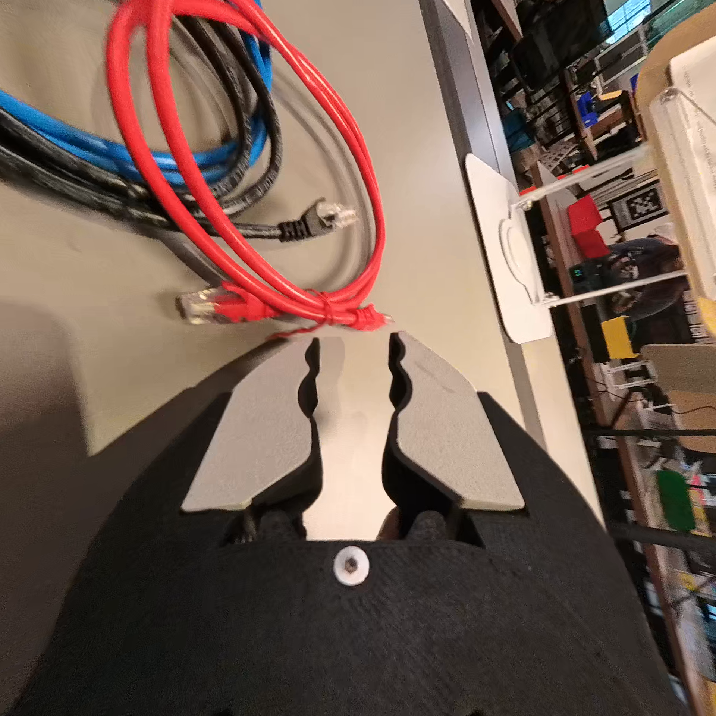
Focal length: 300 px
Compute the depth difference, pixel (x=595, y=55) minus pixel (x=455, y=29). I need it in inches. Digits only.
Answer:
90.4
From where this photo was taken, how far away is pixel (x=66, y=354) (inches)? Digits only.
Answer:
3.8
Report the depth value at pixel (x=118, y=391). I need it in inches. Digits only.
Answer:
4.0
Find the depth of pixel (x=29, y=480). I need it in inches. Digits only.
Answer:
3.4
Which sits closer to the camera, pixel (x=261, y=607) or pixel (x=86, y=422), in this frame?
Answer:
pixel (x=261, y=607)
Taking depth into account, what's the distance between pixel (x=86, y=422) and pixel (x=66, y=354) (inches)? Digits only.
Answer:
0.9
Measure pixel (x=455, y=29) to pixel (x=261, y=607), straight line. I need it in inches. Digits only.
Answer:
24.4
